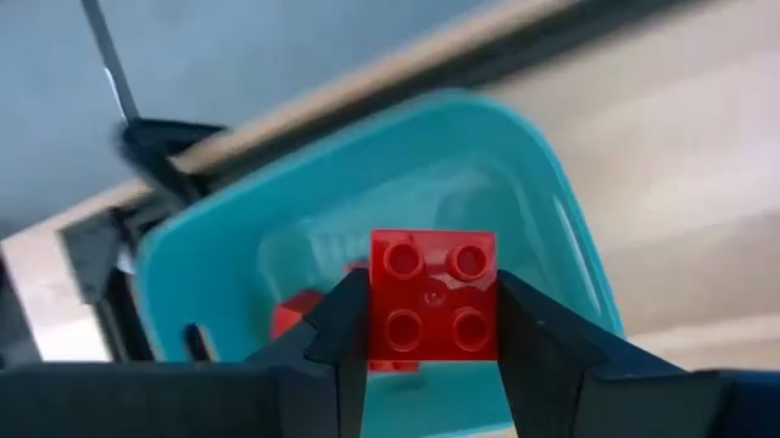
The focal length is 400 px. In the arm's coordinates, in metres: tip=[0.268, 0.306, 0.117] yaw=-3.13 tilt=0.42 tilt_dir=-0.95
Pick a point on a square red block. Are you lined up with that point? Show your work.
Square red block: at (434, 302)
Where the gripper would land: (429, 291)
Gap right in the picture ≈ 0.004 m
Gap up in the picture ≈ 0.001 m
Picture right, in the arm's axes = (cos(yaw), sin(yaw)) = (cos(-3.13), sin(-3.13)) = (-1.000, -0.012)
Picture up, in the arm's axes = (-sin(yaw), cos(yaw)) = (0.012, -1.000)
Move = gap right × picture right + gap up × picture up = 0.004 × (-1.000, -0.012) + 0.001 × (0.012, -1.000) = (-0.004, -0.001) m
Target = tip + move = (0.268, 0.306) + (-0.004, -0.001) = (0.264, 0.305) m
Length of the move = √((-0.004)² + (-0.001)²) = 0.004 m
Lined up (within 0.02 m)? 0.004 < 0.02, so yes
